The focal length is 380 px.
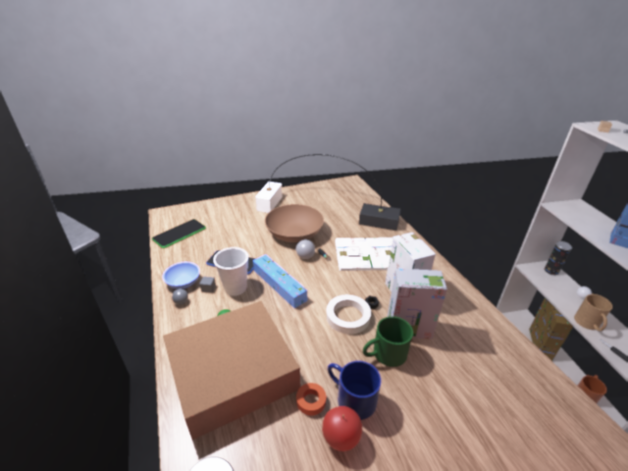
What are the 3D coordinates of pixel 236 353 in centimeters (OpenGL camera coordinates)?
(-15.5, -23.8, -75.9)

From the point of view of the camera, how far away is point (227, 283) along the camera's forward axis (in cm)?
96.2

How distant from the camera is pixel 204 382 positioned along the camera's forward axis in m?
0.706

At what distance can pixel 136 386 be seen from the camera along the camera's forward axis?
172.8 centimetres

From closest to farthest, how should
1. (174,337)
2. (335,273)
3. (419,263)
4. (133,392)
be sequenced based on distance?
(174,337), (419,263), (335,273), (133,392)

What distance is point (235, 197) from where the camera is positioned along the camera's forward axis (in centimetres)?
141.7

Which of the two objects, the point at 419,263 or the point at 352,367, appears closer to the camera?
the point at 352,367

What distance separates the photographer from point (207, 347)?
76.9 cm

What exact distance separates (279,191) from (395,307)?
0.703 metres

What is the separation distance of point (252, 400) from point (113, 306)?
1.742 metres

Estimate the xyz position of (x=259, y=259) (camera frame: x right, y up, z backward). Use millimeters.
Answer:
(-153, -67, -1057)

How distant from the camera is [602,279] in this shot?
7.758 ft

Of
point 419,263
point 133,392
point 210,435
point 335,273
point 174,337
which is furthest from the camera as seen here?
point 133,392

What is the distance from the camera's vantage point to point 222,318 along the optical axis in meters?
0.834

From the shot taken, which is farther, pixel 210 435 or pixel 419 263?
pixel 419 263

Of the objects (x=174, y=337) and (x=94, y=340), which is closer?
(x=174, y=337)

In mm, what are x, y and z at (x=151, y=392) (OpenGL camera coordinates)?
(-733, -711, -1701)

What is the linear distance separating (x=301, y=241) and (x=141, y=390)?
1.181 meters

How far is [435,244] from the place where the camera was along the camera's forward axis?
263.9 centimetres

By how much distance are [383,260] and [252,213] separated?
0.499 m

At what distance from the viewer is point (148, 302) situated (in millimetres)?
2155

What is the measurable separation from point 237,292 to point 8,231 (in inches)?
22.08

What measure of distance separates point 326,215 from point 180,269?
52.4 cm
